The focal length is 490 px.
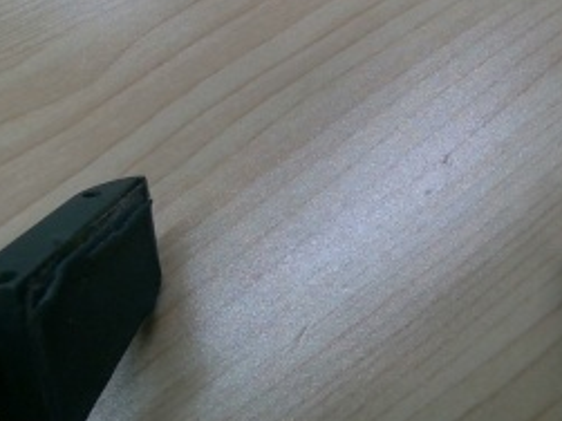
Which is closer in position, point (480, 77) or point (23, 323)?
point (23, 323)

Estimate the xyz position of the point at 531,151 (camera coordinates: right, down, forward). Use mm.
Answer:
(60, -14, 110)

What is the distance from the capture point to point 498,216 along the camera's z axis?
0.105m

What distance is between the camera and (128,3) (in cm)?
13.8

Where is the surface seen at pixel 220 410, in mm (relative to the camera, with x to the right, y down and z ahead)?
(-11, 38, 95)

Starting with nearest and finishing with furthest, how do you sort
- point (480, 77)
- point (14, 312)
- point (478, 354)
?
point (14, 312) → point (478, 354) → point (480, 77)

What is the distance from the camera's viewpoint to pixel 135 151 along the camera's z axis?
0.392ft

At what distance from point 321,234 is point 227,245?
0.068ft

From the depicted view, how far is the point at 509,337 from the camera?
3.72 inches

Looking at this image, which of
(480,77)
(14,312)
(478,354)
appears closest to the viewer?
(14,312)

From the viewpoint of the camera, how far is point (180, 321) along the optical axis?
0.337ft

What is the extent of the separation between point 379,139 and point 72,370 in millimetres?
79

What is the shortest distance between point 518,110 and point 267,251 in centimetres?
7.1

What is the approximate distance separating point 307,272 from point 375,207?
0.021 meters

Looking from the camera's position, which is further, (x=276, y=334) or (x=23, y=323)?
(x=276, y=334)

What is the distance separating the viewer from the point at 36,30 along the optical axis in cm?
13.7

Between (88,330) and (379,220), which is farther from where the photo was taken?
(379,220)

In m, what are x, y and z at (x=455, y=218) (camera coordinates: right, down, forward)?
(0.039, 0.002, 0.105)

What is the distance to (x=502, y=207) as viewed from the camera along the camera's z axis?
4.15 inches

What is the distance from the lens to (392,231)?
0.106 m

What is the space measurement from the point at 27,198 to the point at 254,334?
0.061 meters

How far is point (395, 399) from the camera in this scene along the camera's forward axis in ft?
0.303

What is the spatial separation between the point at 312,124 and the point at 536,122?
0.182 feet
